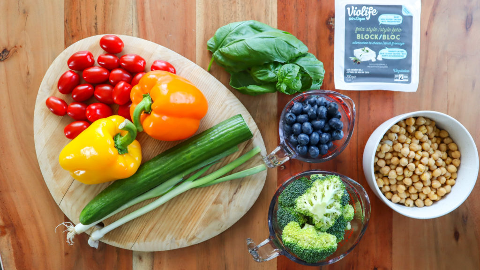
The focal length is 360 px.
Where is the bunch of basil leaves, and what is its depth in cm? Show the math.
Location: (264, 59)
Edges: (208, 40), (323, 78)
Size in the image = √((323 − 208)² + (78 − 40)²) = 121 px
Actual size ≈ 15.7 cm
Depth = focal length × actual size ÷ size in the image = 360 × 15.7 ÷ 121 = 46.7 cm
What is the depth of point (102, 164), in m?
0.44
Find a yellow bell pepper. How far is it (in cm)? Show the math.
Location: (102, 152)
Edges: (63, 168), (136, 134)
Size in the image = √((136 − 63)² + (168 − 134)²) = 81 px
Actual size ≈ 10.0 cm
Depth = focal length × actual size ÷ size in the image = 360 × 10.0 ÷ 81 = 44.4 cm
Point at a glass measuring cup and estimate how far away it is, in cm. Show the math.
Location: (343, 246)
Edges: (248, 250), (369, 205)
Size in the image = √((369 − 248)² + (250 − 205)²) = 129 px
Actual size ≈ 16.9 cm
Depth = focal length × actual size ÷ size in the image = 360 × 16.9 ÷ 129 = 47.2 cm
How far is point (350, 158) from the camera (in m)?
0.52
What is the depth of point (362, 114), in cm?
52.2
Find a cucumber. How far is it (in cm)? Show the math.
Location: (167, 166)
Edges: (79, 216), (245, 123)
Size in the image = √((245 − 79)² + (216 − 123)²) = 190 px
Actual size ≈ 25.0 cm
Depth = focal length × actual size ÷ size in the image = 360 × 25.0 ÷ 190 = 47.4 cm
